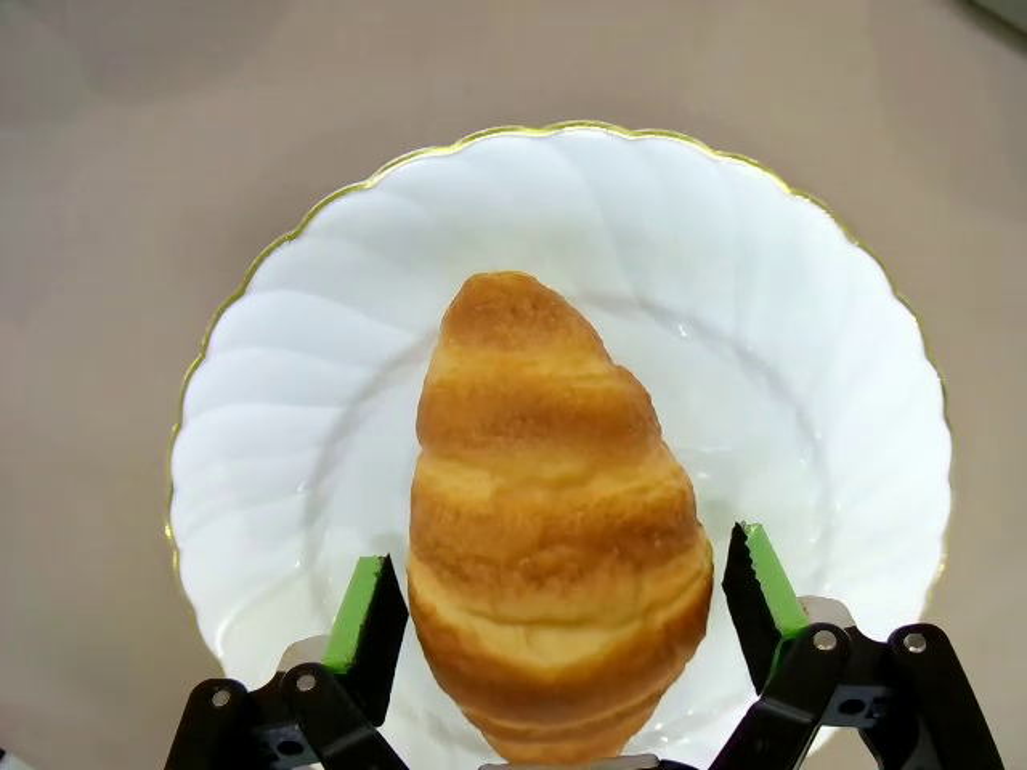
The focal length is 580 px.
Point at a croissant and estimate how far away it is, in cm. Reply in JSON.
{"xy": [552, 514], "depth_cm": 10.7}
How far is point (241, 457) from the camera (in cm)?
13.9
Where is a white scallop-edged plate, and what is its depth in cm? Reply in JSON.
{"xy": [819, 337], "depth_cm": 12.8}
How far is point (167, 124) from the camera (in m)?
0.129
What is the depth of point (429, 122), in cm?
13.1
